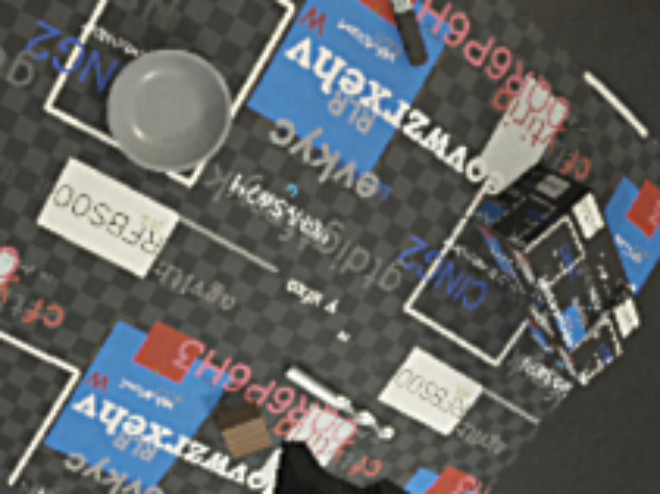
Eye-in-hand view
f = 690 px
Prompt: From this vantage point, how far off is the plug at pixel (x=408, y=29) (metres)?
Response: That's 0.46 m.

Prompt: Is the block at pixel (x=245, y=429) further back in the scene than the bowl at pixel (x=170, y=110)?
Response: yes

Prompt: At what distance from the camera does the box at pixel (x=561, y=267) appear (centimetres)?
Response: Roughly 47 cm.

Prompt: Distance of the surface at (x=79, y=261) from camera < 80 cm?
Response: yes

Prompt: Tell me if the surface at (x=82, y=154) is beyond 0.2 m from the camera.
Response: yes

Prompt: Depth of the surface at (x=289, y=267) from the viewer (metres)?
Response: Maybe 0.50 m.

